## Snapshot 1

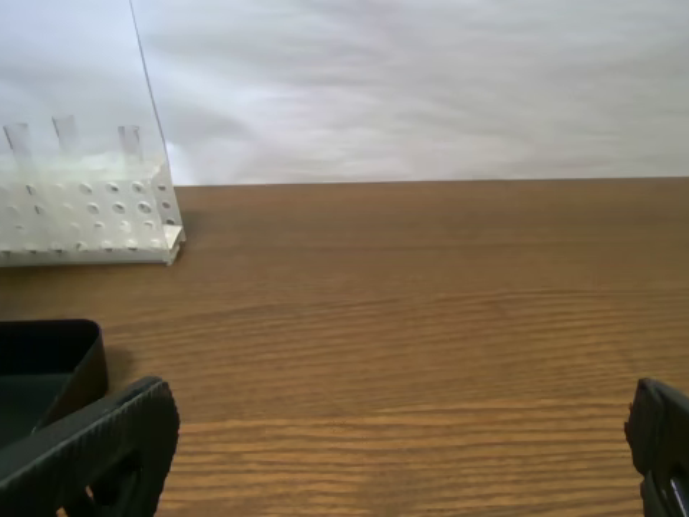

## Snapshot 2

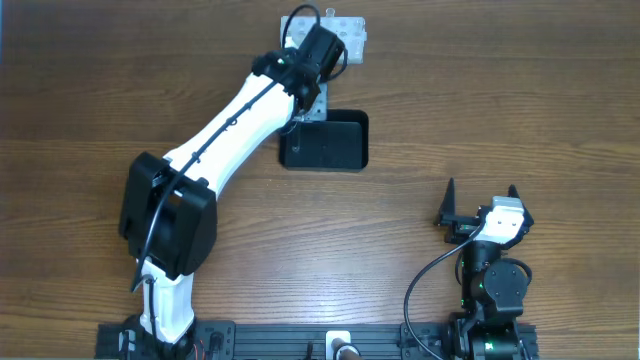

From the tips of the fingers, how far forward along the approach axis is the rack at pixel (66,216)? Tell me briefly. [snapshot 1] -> 11.2 inches ahead.
